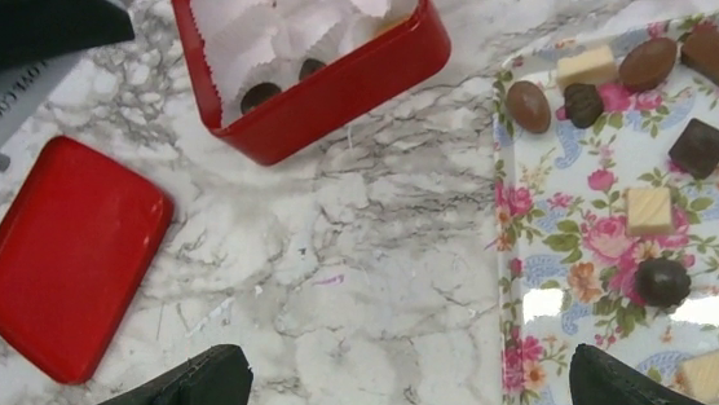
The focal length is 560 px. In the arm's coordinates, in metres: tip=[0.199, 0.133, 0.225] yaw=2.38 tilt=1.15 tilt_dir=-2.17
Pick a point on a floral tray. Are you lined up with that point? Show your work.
Floral tray: pixel (548, 399)
Where the gripper would land, going straight down: (536, 395)
Error right in the image ≈ 0.008 m
Error up in the image ≈ -0.002 m
Image right, in the arm's axes = (cos(yaw), sin(yaw)) = (cos(2.38), sin(2.38)) = (-0.724, 0.690)
Image up, in the arm's axes = (-sin(yaw), cos(yaw)) = (-0.690, -0.724)
Move = error right * image right + error up * image up = 0.008 * (-0.724, 0.690) + (-0.002) * (-0.690, -0.724) = (-0.004, 0.007) m
Goal = tip + move = (0.199, 0.133) + (-0.004, 0.007) = (0.195, 0.140) m
Distance to move = sqrt((-0.004)^2 + 0.007^2) = 0.008 m
Lined up (within 0.02 m)? 0.008 < 0.02, so yes
